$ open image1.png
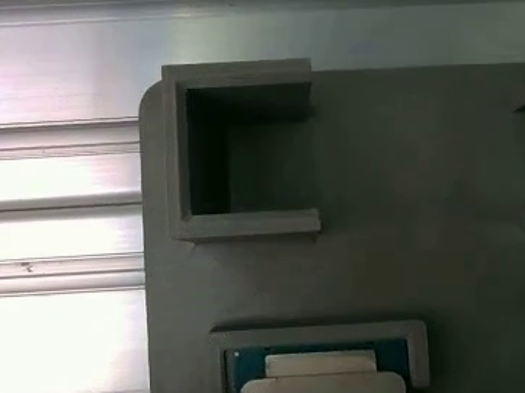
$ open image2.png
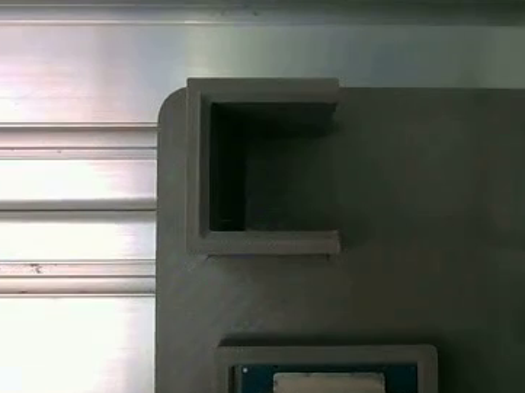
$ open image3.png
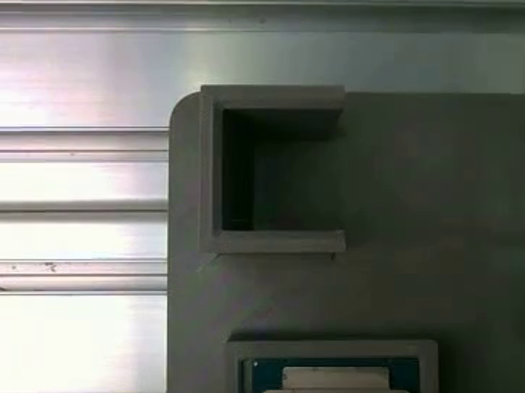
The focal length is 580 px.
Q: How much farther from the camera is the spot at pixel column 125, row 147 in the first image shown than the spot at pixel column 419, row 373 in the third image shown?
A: 2.5 cm.
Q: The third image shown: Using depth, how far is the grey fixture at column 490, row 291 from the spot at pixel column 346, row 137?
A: Roughly 6.2 cm.
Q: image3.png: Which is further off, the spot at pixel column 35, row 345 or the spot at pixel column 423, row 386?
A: The spot at pixel column 35, row 345.
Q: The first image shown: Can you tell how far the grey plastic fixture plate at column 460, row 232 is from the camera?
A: Roughly 16.0 cm.
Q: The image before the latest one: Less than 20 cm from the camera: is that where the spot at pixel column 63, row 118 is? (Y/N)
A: Y.
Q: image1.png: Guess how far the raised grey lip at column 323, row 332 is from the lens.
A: Roughly 14.9 cm.
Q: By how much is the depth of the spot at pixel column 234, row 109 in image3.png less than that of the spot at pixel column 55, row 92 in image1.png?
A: 3.9 cm.
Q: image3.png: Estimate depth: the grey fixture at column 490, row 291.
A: Roughly 16.4 cm.
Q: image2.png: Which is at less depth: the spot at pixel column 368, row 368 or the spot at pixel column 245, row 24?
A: The spot at pixel column 368, row 368.
